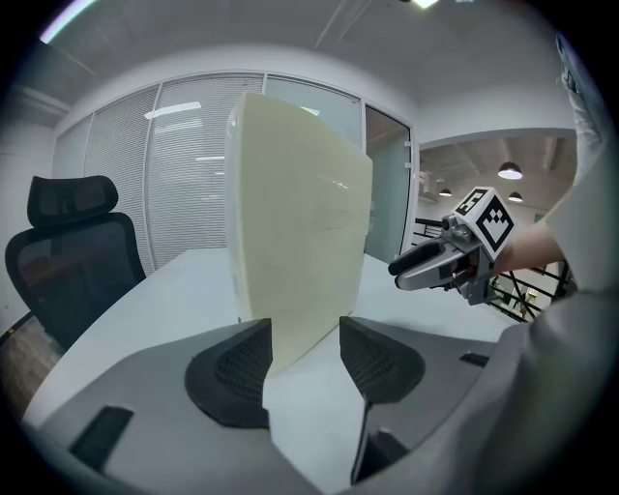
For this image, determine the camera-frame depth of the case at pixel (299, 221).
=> 0.147 meters, roughly.
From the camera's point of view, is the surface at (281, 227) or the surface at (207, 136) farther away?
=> The surface at (207, 136) is further away.
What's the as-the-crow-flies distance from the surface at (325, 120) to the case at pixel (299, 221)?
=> Roughly 1.664 meters.
